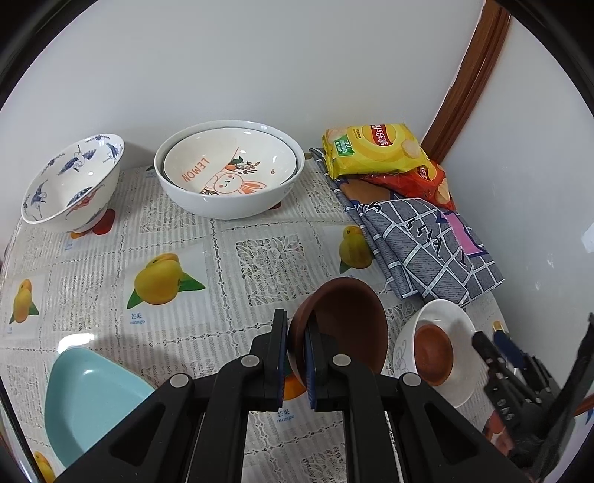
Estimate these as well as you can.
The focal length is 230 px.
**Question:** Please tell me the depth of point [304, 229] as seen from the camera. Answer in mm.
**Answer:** 292 millimeters.

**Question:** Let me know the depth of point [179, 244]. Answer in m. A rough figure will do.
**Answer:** I'd say 0.25 meters.

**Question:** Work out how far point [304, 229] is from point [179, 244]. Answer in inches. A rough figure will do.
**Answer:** Estimated: 6 inches.

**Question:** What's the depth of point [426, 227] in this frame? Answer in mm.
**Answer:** Roughly 305 millimeters.

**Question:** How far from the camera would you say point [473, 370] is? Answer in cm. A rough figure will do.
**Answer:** It's 18 centimeters away.

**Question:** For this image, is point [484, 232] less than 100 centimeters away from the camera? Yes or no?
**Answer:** yes

